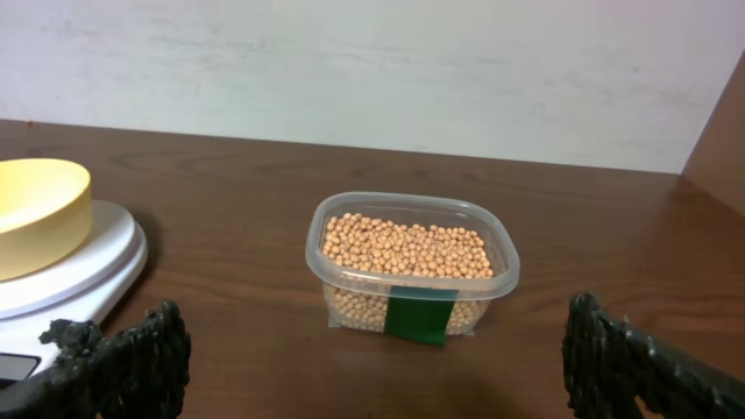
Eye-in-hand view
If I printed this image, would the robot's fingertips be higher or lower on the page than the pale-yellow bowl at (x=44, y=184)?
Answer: lower
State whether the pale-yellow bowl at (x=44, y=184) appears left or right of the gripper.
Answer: left
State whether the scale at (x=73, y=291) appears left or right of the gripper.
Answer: left
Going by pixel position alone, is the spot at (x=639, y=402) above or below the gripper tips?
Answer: below
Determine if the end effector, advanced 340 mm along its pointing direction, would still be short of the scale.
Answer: no
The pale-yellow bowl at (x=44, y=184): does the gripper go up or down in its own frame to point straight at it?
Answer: down
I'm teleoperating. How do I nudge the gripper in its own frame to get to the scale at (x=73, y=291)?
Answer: left 210 mm, then down 93 mm, then forward 143 mm
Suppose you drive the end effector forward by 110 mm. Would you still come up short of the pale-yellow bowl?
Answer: yes
